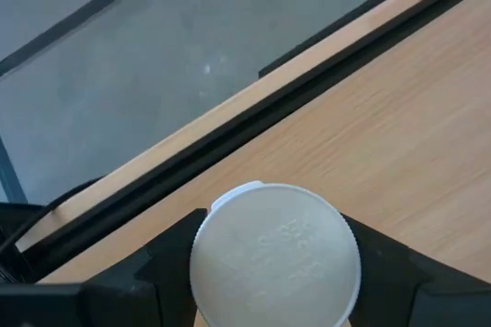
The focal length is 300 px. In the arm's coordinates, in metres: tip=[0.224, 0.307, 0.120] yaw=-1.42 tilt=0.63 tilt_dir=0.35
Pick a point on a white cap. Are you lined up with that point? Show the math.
White cap: pixel (276, 255)
Going straight down, the gripper lands at: (266, 222)
Gap right in the image ≈ 0.004 m
Gap up in the image ≈ -0.011 m
Image right, in the arm's axes = (cos(yaw), sin(yaw)) = (cos(-1.42), sin(-1.42)) = (0.150, -0.989)
Image up, in the arm's axes = (-sin(yaw), cos(yaw)) = (0.989, 0.150)
Move = gap right * image right + gap up * image up = 0.004 * (0.150, -0.989) + (-0.011) * (0.989, 0.150) = (-0.010, -0.006) m
New position = tip + move = (0.224, 0.307) + (-0.010, -0.006) = (0.214, 0.301) m
Length of the move = sqrt((-0.010)^2 + (-0.006)^2) = 0.012 m
Lined up (within 0.02 m)? 0.012 < 0.02, so yes
